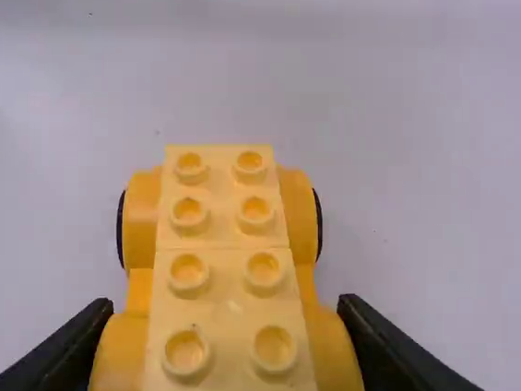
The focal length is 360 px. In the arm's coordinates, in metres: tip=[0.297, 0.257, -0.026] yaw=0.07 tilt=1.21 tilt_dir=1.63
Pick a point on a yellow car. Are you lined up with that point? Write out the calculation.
Yellow car: pixel (221, 245)
Where the gripper would land if it went straight down: (229, 317)
Offset right in the picture ≈ -0.003 m
Offset up in the picture ≈ 0.006 m
Picture right, in the arm's axes = (cos(yaw), sin(yaw)) = (cos(0.07), sin(0.07)) = (0.998, 0.070)
Picture up, in the arm's axes = (-sin(yaw), cos(yaw)) = (-0.070, 0.998)
Move = offset right · picture right + offset up · picture up = -0.003 · (0.998, 0.070) + 0.006 · (-0.070, 0.998) = (-0.003, 0.006) m
New position = tip + move = (0.297, 0.257) + (-0.003, 0.006) = (0.294, 0.263) m
Distance to move = √((-0.003)² + 0.006²) = 0.007 m
Lined up (within 0.02 m)? 0.007 < 0.02, so yes
